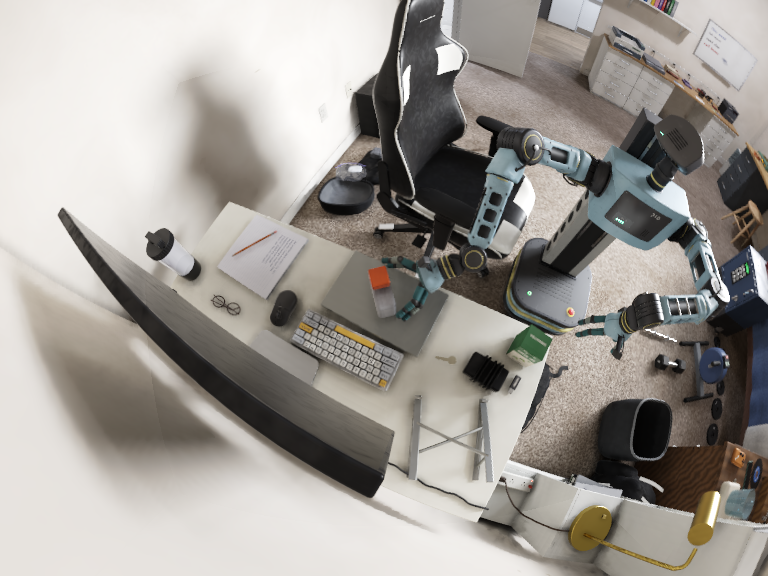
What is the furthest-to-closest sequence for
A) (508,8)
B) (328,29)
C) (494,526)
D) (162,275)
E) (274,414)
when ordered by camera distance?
(508,8) > (328,29) > (162,275) > (494,526) > (274,414)

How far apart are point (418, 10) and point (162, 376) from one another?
130.8cm

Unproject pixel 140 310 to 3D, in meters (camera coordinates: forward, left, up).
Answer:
(0.239, 0.247, -0.023)

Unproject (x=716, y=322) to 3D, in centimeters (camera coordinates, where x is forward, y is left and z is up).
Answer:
(132.9, -260.0, -27.0)

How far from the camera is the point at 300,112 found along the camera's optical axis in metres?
1.480

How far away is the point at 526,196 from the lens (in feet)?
4.070

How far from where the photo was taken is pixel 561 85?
2.522 meters

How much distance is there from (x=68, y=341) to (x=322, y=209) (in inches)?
65.09

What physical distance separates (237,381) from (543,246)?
157.9cm

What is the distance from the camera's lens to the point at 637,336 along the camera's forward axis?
144.9cm

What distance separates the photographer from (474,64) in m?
2.655

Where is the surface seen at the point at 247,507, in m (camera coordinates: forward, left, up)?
(0.379, 0.228, -0.367)

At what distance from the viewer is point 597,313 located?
1532 mm

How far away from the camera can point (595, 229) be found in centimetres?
102.8

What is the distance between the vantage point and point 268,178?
1.517 metres

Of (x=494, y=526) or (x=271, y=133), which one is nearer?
(x=494, y=526)

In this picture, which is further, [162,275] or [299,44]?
[299,44]

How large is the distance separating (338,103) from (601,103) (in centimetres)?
303.4

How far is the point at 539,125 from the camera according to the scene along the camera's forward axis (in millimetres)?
2195

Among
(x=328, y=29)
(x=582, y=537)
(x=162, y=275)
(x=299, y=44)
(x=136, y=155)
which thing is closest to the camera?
(x=582, y=537)

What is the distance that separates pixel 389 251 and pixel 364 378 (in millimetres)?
1102

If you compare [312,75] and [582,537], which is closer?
[582,537]

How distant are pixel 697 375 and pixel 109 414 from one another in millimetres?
2870
